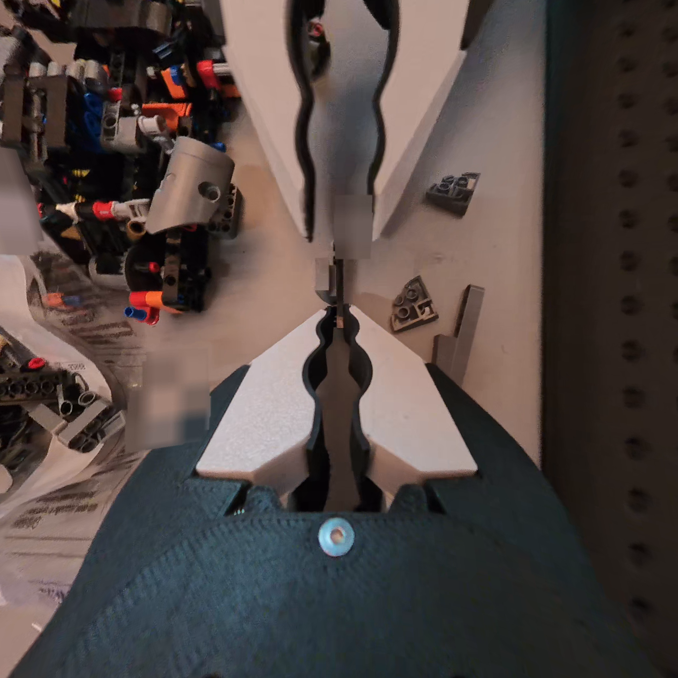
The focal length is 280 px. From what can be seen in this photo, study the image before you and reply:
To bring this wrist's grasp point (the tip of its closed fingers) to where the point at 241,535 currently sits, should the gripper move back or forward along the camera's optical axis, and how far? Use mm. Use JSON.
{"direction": "back", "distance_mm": 102}

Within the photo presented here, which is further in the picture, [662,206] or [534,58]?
[534,58]

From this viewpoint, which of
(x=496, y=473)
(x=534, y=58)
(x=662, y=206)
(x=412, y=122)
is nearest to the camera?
(x=496, y=473)

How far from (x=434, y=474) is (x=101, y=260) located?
179mm

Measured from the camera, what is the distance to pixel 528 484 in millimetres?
61

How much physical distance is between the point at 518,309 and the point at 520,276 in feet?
0.06

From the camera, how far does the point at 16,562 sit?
0.14 metres

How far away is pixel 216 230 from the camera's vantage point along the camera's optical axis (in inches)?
6.35

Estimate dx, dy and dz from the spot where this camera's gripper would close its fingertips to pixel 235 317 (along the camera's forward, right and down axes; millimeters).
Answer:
(11, -59, 3)

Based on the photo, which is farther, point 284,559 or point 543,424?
point 543,424

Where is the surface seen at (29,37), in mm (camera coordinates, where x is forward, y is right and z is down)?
(146, -159, -155)

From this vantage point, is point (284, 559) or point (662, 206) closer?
point (284, 559)

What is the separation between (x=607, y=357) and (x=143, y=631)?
0.18m

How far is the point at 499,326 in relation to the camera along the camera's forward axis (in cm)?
15.6

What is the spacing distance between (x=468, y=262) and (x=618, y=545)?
5.73 inches

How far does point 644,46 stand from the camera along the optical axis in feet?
0.50

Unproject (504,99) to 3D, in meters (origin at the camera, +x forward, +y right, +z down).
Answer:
(0.174, 0.101, -0.147)

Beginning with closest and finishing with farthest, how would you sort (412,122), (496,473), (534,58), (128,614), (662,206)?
1. (128,614)
2. (496,473)
3. (412,122)
4. (662,206)
5. (534,58)

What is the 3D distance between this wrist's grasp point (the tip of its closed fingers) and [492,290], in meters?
0.09

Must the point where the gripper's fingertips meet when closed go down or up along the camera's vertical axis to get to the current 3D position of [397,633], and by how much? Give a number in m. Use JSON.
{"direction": "down", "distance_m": 0.056}

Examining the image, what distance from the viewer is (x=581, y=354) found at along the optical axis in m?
0.14

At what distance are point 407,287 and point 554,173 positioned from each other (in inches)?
4.08

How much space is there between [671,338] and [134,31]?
0.984 ft

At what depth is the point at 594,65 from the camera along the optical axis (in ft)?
0.50

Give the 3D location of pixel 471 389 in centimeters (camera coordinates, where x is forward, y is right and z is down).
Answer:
(15.3, 7.1, 2.7)

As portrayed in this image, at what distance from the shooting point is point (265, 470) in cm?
6.4

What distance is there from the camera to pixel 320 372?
10.6cm
